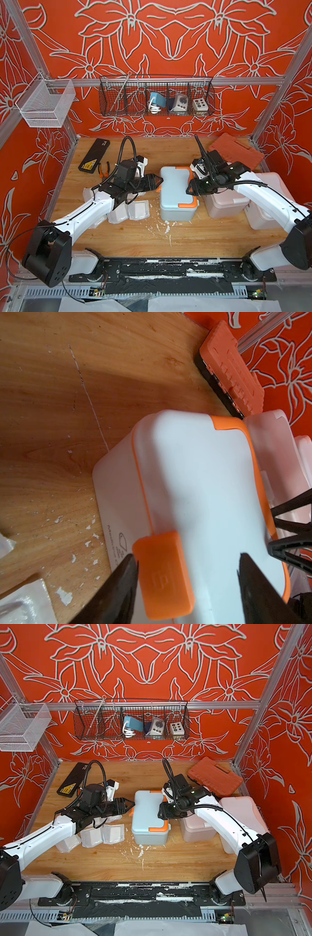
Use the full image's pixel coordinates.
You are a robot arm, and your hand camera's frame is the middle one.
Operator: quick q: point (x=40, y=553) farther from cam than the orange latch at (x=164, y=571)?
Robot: yes
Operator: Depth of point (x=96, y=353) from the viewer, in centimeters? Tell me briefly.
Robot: Relative to the camera, point (x=96, y=353) sits at a depth of 29 centimeters.
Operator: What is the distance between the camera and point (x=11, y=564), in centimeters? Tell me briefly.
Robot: Looking through the camera, point (x=11, y=564) is about 19 centimeters away.
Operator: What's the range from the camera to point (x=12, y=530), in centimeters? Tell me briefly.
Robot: Measured from the camera, point (x=12, y=530) is 20 centimeters away.
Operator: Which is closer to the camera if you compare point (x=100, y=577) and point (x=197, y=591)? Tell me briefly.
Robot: Of point (x=100, y=577) and point (x=197, y=591), the shallower in depth is point (x=197, y=591).
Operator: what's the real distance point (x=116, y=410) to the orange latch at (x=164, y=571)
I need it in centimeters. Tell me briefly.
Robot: The actual distance between point (x=116, y=410) and the orange latch at (x=164, y=571) is close to 24 centimeters.
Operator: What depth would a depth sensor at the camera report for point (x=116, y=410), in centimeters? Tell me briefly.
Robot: Point (x=116, y=410) lies at roughly 28 centimeters from the camera.
